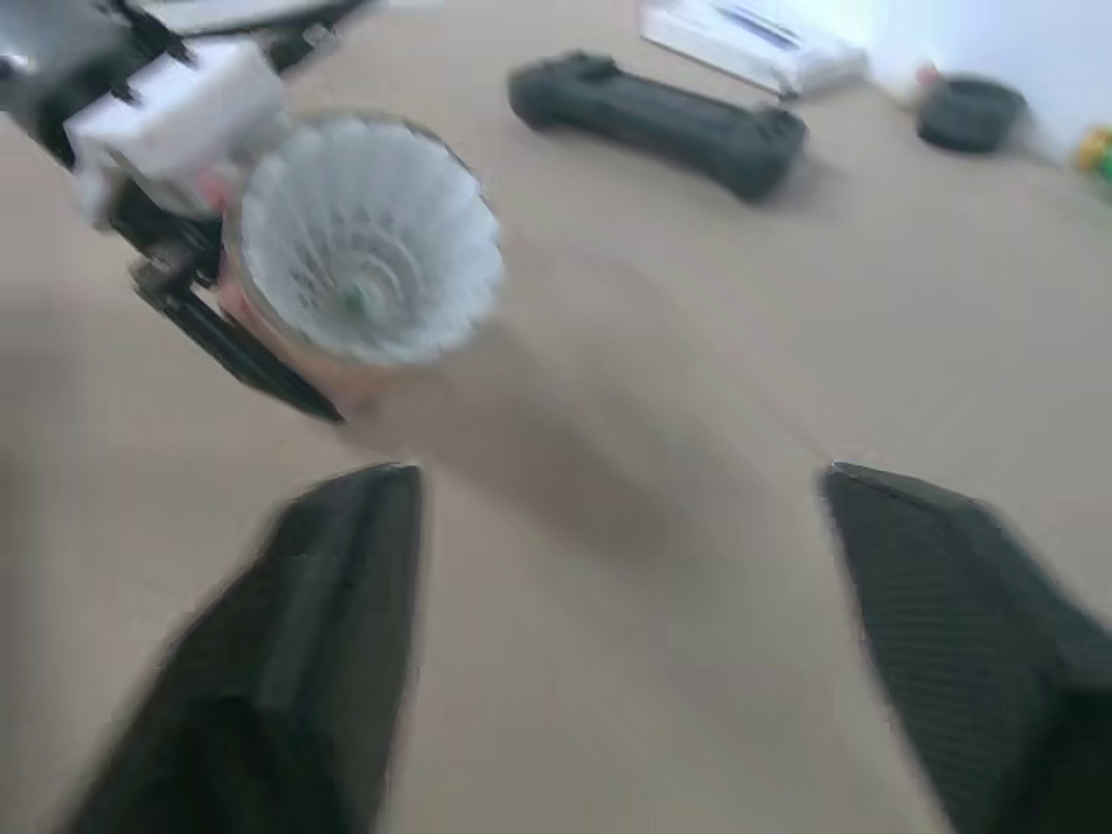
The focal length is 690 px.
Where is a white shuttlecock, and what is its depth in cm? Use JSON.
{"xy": [360, 235], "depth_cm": 19.9}
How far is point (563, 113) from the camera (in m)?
0.484
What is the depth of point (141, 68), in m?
0.236
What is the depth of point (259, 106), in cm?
20.0
